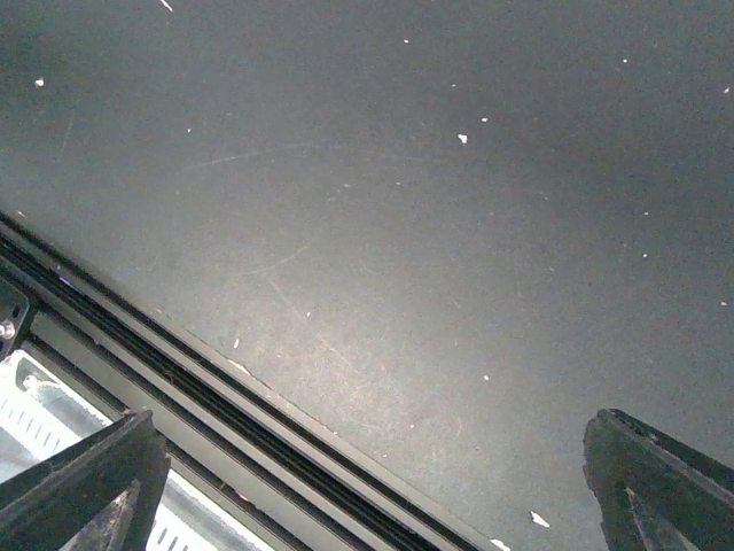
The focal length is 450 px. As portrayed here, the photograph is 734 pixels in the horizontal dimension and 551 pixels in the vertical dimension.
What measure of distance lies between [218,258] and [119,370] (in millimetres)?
130

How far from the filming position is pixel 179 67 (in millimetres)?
352

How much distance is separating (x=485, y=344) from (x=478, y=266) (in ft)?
0.170

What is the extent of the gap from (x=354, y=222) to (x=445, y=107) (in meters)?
0.099

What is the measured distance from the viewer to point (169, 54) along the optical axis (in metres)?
0.355

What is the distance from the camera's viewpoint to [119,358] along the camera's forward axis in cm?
37.1

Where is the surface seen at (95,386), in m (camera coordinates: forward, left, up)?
(0.374, 0.224, -0.092)

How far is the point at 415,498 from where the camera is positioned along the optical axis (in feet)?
1.015

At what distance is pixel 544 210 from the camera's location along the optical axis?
0.288 metres

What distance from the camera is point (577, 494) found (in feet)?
0.930

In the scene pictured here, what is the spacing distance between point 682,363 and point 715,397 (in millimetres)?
26

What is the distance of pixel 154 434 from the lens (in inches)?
3.62

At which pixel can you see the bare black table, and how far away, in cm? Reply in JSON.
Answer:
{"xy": [379, 207], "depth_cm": 31.4}

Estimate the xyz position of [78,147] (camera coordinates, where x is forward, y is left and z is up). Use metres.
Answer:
(0.376, 0.240, 0.109)

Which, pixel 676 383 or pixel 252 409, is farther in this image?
pixel 252 409

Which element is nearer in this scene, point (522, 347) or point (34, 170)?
point (522, 347)

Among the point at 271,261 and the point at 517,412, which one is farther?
the point at 271,261

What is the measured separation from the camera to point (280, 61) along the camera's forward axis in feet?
1.088
